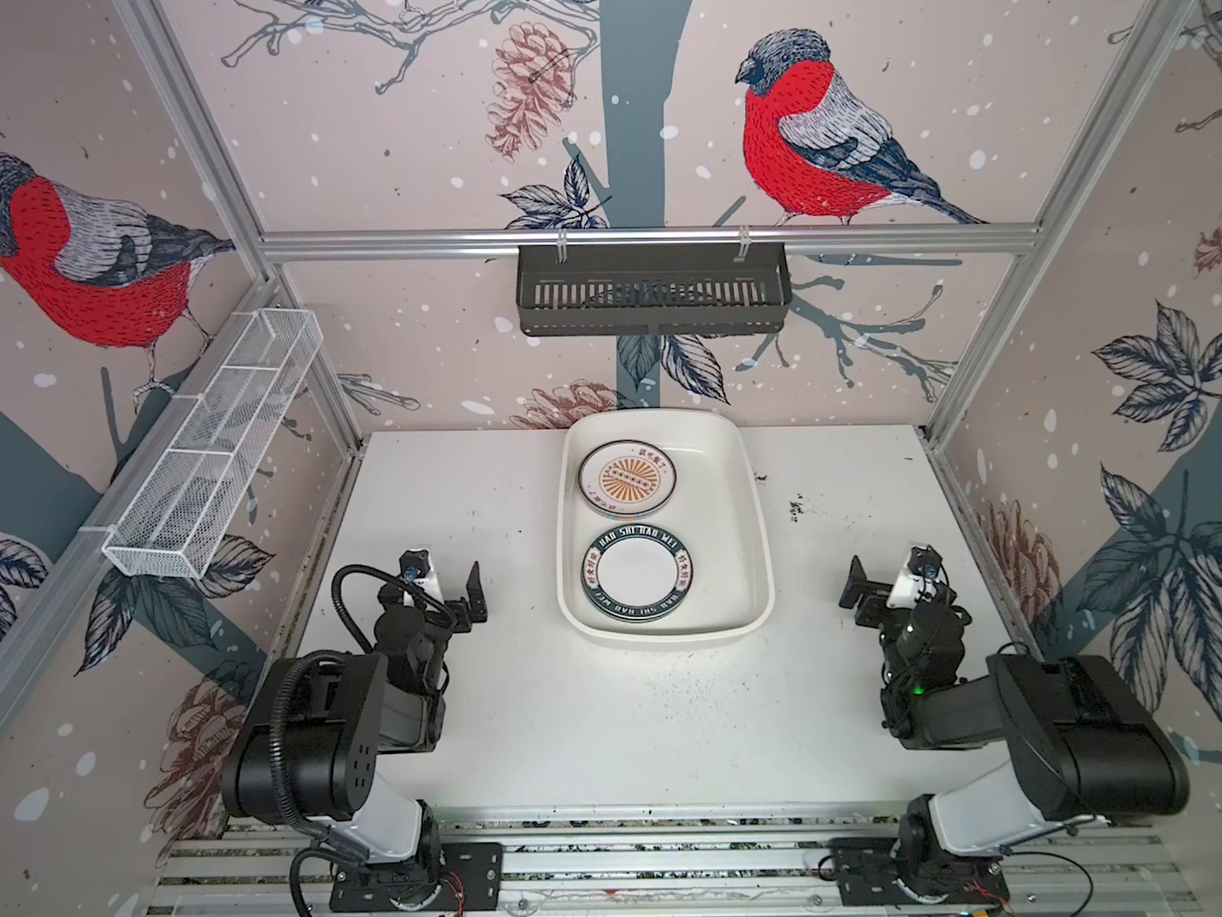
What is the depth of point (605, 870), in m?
0.764
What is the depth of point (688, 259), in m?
0.948
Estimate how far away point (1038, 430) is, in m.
0.951
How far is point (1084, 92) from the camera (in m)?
0.810
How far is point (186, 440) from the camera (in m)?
0.754
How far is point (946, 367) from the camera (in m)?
1.160
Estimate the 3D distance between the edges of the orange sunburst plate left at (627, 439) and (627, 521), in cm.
17.1
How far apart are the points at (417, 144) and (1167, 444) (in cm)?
104.0
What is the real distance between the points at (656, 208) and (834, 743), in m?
0.822
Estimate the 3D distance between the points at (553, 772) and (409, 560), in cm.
34.5
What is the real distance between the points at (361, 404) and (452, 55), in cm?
64.8
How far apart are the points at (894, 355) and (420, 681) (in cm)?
98.1
